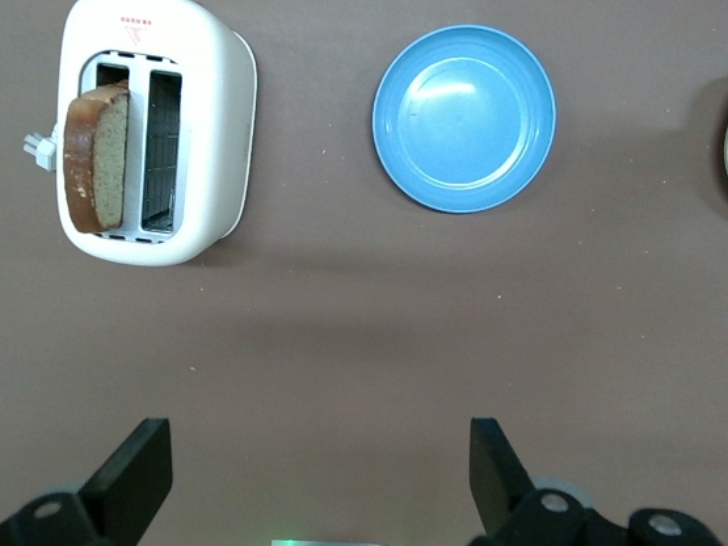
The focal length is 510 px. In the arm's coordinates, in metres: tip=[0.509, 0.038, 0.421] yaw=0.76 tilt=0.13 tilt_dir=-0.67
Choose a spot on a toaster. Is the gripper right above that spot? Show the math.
Toaster: at (188, 67)
Spot straight below the gripper: (338, 210)
Gap right in the image ~ -0.111 m
Gap up in the image ~ 0.143 m
Image right, in the arm's axes = (cos(yaw), sin(yaw)) = (cos(0.76), sin(0.76)) = (0.725, 0.689)
Image up, in the arm's axes = (-sin(yaw), cos(yaw)) = (-0.689, 0.725)
Move = gap right * image right + gap up * image up = -0.111 * (0.725, 0.689) + 0.143 * (-0.689, 0.725) = (-0.179, 0.027) m
Goal = tip + move = (0.509, 0.038) + (-0.179, 0.027) = (0.330, 0.065) m
Distance to move = sqrt((-0.179)**2 + 0.027**2) = 0.181 m
Lined up (within 0.02 m)? 0.181 >= 0.02, so no
